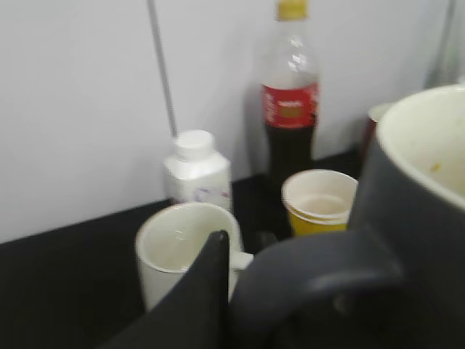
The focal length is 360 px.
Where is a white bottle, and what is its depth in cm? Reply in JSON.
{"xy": [197, 170], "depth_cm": 42.2}
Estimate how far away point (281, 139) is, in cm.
47.1
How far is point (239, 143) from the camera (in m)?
0.545
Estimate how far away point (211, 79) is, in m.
0.478
